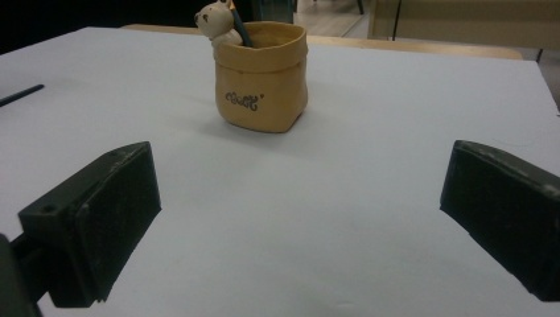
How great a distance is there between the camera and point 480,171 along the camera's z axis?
77 mm

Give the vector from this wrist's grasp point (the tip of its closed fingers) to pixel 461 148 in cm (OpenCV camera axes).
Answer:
(4.4, -0.9, -3.0)

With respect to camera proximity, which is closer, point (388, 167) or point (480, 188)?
point (480, 188)

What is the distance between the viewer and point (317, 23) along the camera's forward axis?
9.629 feet

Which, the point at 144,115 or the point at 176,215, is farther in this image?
the point at 144,115

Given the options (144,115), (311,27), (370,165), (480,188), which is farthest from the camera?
(311,27)

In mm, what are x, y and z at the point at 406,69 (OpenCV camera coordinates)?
(149, -105, 338)

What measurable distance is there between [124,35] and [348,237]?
0.593 meters

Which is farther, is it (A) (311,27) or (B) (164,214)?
(A) (311,27)

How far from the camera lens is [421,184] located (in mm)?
195

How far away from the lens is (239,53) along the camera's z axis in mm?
217

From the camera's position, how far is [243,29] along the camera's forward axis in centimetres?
24.3

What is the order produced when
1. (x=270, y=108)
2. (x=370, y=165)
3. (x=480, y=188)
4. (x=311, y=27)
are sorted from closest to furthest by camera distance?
(x=480, y=188) → (x=370, y=165) → (x=270, y=108) → (x=311, y=27)

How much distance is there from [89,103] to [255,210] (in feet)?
0.900

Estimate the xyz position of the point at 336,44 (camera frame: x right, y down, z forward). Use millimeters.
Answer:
(94, -190, 477)

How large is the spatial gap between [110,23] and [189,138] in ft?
4.553

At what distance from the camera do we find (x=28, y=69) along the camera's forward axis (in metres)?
0.447

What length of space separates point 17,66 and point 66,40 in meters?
0.134

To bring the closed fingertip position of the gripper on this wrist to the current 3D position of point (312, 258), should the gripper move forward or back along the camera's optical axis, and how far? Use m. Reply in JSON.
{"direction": "forward", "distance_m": 0.048}

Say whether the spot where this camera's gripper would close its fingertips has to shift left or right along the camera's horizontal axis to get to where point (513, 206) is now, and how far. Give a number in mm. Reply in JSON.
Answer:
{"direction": "right", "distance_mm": 47}

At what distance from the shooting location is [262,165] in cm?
22.5

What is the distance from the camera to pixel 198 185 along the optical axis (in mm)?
214

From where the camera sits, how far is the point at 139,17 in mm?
1390

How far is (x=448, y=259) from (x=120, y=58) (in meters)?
0.501

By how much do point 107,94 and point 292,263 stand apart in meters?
0.323

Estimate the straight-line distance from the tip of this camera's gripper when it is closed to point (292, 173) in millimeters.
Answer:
103

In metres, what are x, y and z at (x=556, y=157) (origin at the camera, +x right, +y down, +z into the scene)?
(0.196, 0.000, 0.202)
